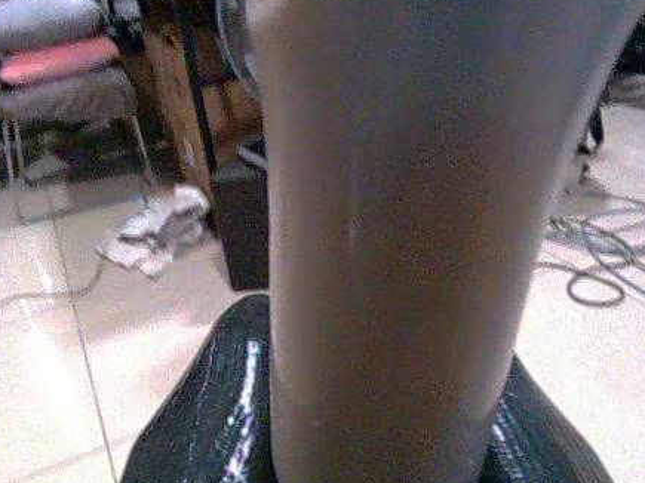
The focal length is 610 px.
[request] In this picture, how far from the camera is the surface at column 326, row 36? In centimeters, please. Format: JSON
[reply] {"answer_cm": 5.3}
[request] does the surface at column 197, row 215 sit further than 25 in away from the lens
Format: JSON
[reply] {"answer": true}
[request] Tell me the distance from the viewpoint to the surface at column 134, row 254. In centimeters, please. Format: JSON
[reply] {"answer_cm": 147.9}
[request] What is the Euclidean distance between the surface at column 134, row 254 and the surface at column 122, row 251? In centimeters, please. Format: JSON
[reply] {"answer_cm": 4.2}
